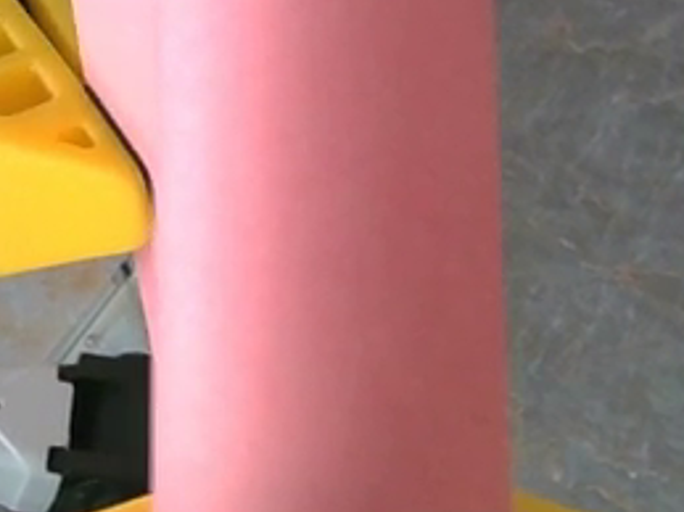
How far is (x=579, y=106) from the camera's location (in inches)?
22.74

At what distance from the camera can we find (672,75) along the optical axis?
1.766 feet

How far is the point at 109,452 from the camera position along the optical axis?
0.516m

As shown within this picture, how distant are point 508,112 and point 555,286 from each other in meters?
0.128

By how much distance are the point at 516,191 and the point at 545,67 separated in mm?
83

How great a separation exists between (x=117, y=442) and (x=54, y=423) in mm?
32

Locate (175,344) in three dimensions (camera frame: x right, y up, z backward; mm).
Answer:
(-9, -5, -59)

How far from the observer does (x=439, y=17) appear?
57mm

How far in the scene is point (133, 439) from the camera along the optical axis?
525 mm

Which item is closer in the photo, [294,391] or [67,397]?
[294,391]

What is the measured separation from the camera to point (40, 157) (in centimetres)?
16.4

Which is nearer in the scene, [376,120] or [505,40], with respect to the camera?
[376,120]

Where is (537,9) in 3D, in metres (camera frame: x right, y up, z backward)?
(0.123, 0.156, -0.638)

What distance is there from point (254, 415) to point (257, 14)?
22 mm

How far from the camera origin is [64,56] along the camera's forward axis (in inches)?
7.07

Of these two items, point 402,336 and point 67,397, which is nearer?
point 402,336

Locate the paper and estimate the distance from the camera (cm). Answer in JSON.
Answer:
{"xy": [310, 46], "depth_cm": 5.5}

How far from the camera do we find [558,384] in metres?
0.515
